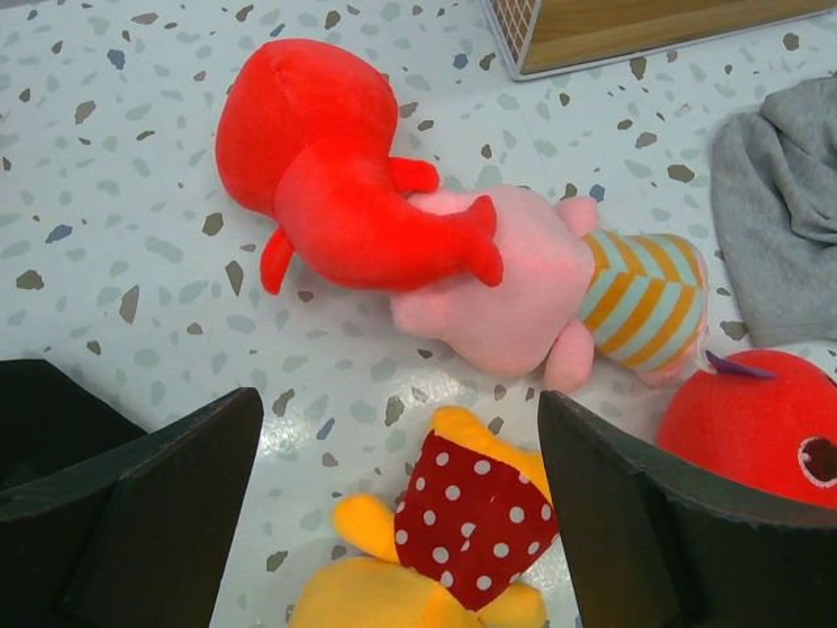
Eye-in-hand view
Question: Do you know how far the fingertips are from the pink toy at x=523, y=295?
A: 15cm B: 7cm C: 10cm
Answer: A

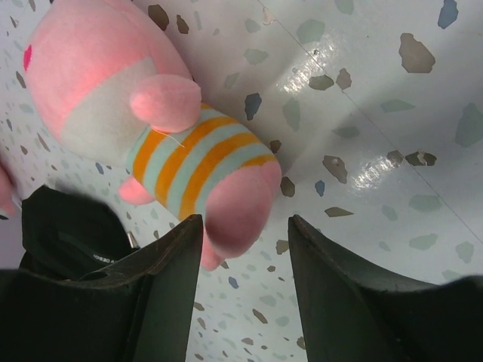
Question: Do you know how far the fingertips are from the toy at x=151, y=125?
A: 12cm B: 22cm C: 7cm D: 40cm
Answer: C

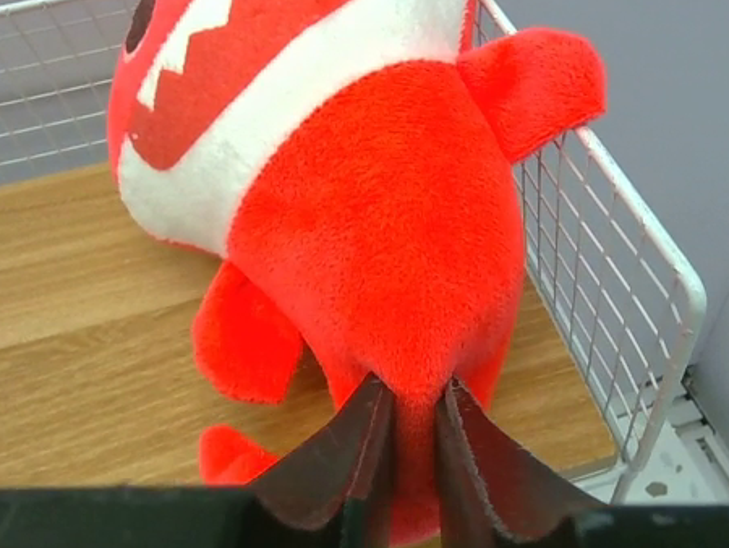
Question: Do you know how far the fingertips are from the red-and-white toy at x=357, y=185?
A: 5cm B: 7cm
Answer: A

